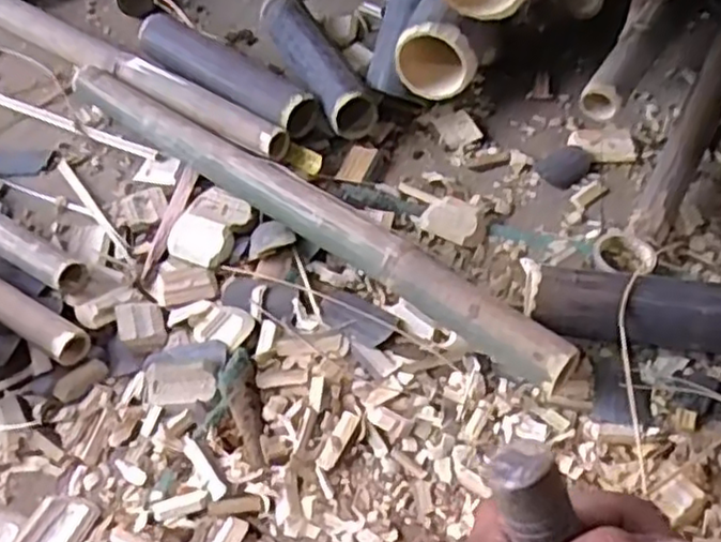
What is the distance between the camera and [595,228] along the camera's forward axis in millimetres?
726

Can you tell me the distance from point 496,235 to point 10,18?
0.69 m

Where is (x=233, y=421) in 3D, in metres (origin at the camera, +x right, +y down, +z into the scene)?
(-0.103, 0.122, 0.611)

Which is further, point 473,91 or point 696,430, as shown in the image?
point 473,91

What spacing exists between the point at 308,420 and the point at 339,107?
0.34 metres

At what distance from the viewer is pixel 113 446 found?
617mm

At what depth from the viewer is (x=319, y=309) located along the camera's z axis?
67.5 cm

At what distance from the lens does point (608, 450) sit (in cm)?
58.0

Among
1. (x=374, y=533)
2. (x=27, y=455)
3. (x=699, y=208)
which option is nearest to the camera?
(x=374, y=533)

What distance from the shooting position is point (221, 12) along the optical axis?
999 millimetres

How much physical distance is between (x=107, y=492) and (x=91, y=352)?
12.7 centimetres

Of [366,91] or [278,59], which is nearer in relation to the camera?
[366,91]

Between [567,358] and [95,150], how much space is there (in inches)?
22.26

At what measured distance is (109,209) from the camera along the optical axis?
0.78 meters

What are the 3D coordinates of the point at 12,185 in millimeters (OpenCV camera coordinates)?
(-378, -92, 816)

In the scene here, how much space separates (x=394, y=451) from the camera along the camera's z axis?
596mm

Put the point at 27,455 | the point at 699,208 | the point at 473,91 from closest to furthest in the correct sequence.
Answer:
the point at 27,455, the point at 699,208, the point at 473,91

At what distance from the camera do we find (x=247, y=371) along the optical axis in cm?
63.6

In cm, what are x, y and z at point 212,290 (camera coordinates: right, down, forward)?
(-13.8, 1.8, 70.0)

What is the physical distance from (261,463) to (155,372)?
12.4cm

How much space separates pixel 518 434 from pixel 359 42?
54.3 cm

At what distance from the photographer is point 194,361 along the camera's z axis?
646mm
